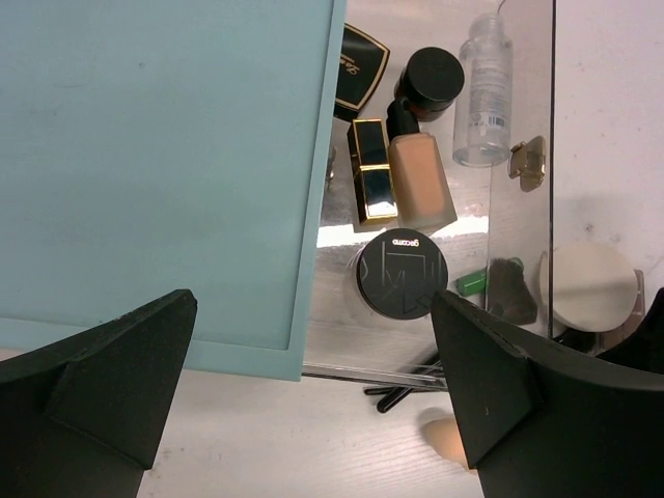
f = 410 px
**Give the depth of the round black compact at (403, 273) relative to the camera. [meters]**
0.271 meters

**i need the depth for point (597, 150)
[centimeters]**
43.7 centimeters

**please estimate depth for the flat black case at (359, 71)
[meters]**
0.303 meters

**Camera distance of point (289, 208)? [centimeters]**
22.3 centimeters

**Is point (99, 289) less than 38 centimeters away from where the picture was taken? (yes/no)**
yes

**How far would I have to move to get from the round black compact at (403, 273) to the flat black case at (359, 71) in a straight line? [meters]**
0.156 meters

